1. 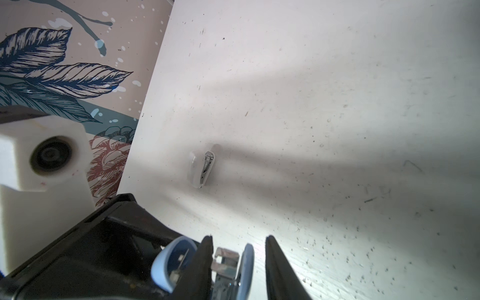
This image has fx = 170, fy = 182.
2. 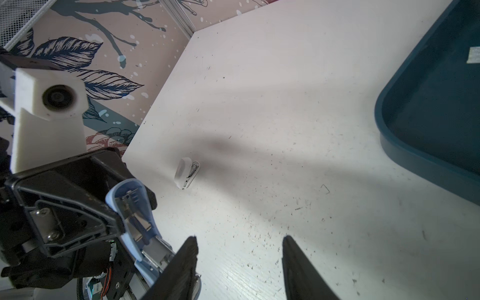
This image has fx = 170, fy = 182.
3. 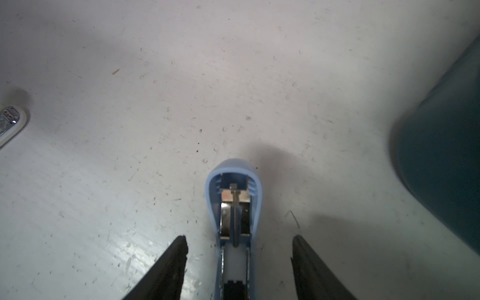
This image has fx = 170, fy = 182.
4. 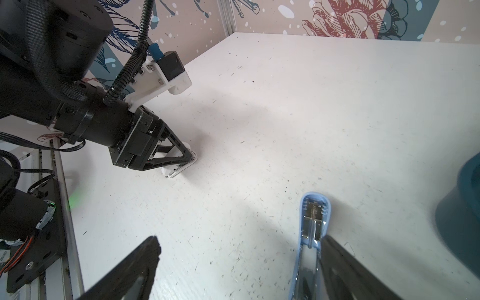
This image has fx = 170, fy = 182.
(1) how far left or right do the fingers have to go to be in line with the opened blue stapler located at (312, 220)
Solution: Right by 7.5 centimetres.
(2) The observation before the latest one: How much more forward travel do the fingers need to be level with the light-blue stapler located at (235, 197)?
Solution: 0.7 centimetres.
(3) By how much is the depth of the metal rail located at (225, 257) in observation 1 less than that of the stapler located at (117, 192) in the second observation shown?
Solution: 2.5 centimetres.
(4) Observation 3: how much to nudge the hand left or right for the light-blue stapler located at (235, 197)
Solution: Left by 0.1 centimetres.
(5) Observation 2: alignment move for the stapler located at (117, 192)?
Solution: Left by 9.1 centimetres and up by 0.2 centimetres.
